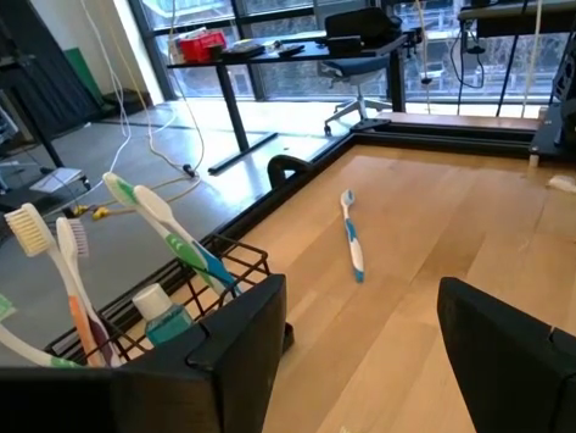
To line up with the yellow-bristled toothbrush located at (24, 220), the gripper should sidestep left.
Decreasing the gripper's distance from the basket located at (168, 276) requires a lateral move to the left.
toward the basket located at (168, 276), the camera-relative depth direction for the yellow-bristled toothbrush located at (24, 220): farther
